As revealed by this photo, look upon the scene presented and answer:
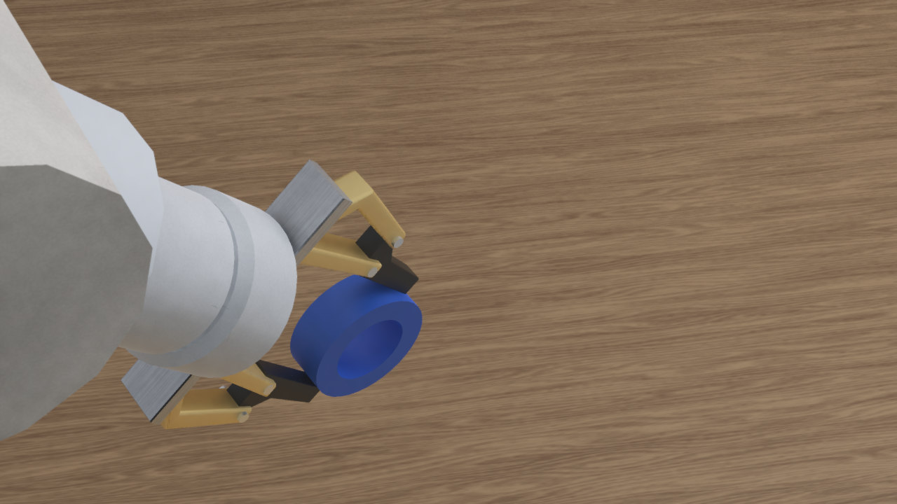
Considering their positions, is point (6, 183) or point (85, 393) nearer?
point (6, 183)

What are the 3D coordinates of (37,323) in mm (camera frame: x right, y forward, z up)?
(-101, 348, -18)

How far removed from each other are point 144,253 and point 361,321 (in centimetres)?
20.3

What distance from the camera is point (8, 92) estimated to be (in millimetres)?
324

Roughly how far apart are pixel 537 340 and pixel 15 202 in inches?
59.93

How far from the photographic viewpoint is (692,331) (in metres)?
1.843

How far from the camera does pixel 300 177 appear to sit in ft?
1.617

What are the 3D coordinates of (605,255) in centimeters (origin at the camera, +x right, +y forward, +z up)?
(21.2, 191.0, -0.5)

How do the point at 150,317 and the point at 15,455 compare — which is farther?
the point at 15,455

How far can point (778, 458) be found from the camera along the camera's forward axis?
1732 millimetres

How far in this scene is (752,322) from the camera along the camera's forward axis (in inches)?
73.19

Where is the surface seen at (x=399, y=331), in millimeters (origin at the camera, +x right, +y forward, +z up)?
(-20, 576, -32)

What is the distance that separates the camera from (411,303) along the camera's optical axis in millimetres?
563

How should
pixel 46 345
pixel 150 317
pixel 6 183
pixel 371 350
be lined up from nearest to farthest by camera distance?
pixel 6 183
pixel 46 345
pixel 150 317
pixel 371 350

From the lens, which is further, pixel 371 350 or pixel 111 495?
pixel 111 495

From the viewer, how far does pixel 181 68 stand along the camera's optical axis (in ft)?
6.793

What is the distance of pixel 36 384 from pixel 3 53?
3.39 inches

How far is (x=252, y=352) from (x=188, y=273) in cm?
5.0

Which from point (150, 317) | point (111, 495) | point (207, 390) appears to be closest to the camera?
point (150, 317)

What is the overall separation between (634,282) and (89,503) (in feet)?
2.475

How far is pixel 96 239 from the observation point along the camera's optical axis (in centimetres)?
33.7

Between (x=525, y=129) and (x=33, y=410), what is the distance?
5.583 feet

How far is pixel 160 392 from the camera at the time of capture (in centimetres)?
50.1
